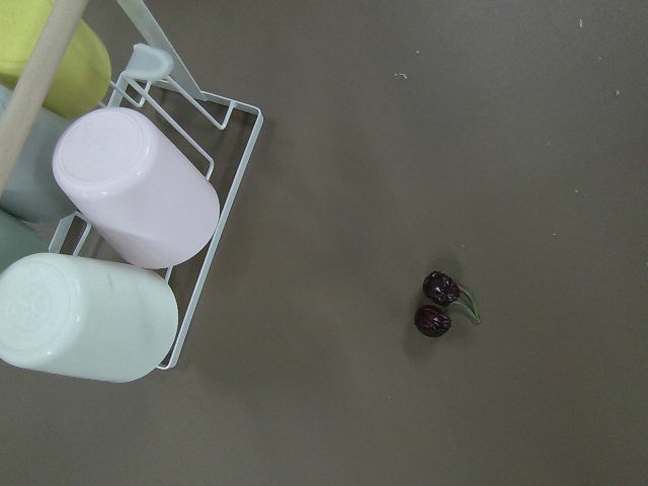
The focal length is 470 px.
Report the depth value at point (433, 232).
About 39 cm.
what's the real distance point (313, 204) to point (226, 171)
About 8 cm.
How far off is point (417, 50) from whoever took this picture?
About 42 cm.
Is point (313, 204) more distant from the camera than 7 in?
Yes.
